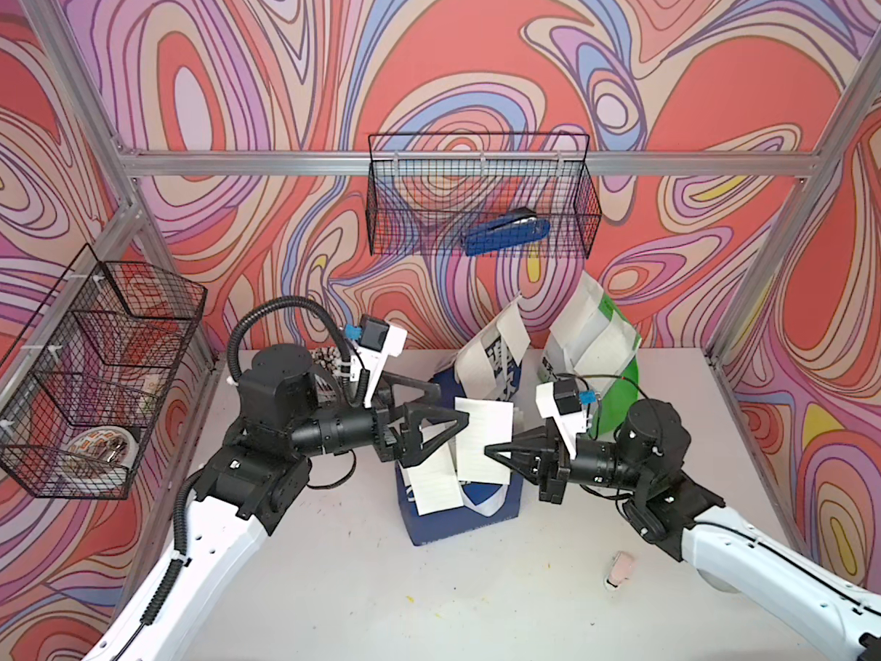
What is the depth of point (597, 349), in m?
0.957
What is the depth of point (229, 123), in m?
0.878
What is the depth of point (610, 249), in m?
1.054
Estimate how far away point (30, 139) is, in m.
0.730
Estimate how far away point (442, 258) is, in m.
1.092
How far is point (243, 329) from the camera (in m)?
0.455
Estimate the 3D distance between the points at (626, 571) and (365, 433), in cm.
55.6
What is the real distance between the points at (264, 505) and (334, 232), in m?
0.695
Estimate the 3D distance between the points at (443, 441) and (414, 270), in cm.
63.9
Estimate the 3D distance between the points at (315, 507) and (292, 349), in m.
0.529
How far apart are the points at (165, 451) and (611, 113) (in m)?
1.040
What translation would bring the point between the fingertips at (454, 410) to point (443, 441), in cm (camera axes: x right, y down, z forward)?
-1.3, 3.2, -5.3
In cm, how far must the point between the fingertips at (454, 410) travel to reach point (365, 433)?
11.0
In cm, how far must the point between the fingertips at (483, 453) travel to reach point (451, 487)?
14.2
